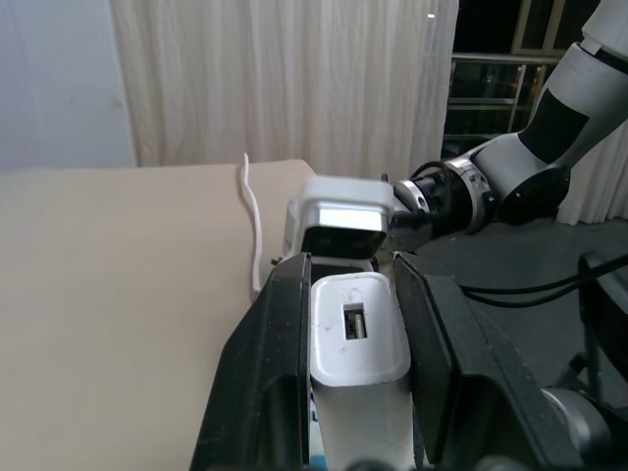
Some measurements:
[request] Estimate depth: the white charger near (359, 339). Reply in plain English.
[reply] About 0.083 m from the camera.
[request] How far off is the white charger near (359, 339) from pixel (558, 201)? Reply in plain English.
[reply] Close to 0.301 m.
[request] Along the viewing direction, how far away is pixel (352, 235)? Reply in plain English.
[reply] About 0.190 m from the camera.
